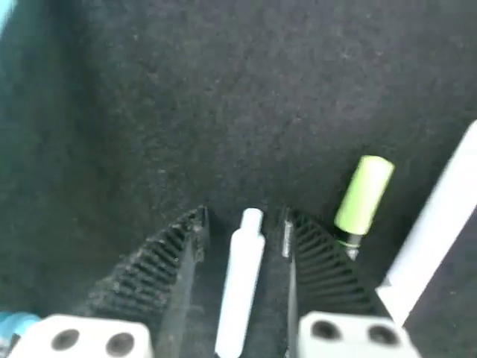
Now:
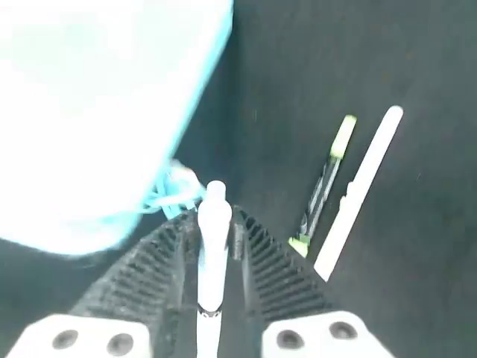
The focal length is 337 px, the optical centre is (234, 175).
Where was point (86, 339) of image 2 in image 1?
on the gripper
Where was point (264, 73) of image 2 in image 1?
[166, 87]
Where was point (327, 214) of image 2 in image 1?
hidden
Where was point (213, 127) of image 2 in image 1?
[90, 214]
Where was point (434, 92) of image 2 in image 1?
out of view
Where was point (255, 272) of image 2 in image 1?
on the gripper
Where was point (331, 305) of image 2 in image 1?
on the gripper
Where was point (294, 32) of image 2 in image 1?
out of view
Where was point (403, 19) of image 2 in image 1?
out of view
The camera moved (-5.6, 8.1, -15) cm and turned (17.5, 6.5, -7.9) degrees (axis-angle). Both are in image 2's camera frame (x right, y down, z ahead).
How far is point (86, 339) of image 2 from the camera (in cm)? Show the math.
Same point in image 1: it moves with the camera, so can't triangulate
Depth by eye: about 7.3 cm
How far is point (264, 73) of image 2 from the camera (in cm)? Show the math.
Same point in image 1: (166, 87)
Lens distortion: small
Corrected for the turn = (166, 87) rotated by (-17.5, -6.5, 7.9) degrees = (134, 180)
Parallax in x = 134 - 264 = -130 px
Pixels from centre = 134 - 234 = -100 px
Depth = (focal length * move right - pixels from centre * move ahead) / parallax = (337 * (-5.6) - (-100) * (-15)) / (-130) = (-1887.2 - 1500) / (-130) = -3387.2 / (-130) = 26.1 cm
